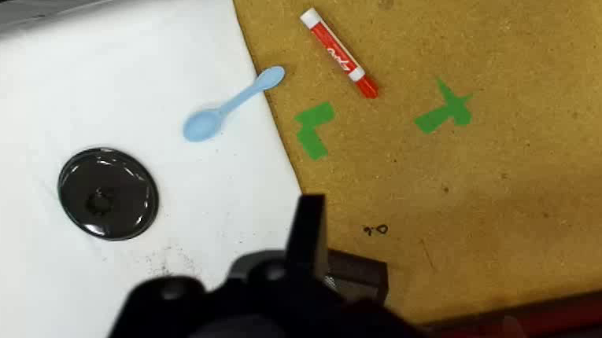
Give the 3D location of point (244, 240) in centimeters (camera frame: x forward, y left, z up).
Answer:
(75.1, 7.0, -9.1)

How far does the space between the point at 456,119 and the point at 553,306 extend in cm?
26.8

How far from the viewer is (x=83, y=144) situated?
0.733 m

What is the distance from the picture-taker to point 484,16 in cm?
60.5

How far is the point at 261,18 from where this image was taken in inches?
25.48

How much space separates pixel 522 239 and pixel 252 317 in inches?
25.54

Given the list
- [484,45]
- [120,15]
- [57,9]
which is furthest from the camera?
[57,9]

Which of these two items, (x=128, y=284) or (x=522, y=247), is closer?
(x=522, y=247)

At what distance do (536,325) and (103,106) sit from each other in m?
0.568

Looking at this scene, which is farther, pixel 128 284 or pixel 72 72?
pixel 128 284

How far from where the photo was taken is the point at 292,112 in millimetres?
683

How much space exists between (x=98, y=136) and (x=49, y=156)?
0.227 feet

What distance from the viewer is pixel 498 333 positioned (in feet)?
2.185

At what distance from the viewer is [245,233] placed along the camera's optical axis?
2.451ft

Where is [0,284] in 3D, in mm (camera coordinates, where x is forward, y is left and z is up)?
(824, 389, -150)

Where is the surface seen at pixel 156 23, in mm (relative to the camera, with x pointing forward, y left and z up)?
(664, 158, 163)

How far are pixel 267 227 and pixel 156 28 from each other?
270 millimetres

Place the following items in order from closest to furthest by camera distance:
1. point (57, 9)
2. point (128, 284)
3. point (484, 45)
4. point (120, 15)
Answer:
point (484, 45) < point (120, 15) < point (57, 9) < point (128, 284)

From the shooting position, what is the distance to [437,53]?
0.629m

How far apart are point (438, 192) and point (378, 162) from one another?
8.3 cm

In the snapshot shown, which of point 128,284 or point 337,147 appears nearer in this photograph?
point 337,147

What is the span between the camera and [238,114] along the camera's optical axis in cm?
69.0

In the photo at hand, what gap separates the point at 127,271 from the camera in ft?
2.597
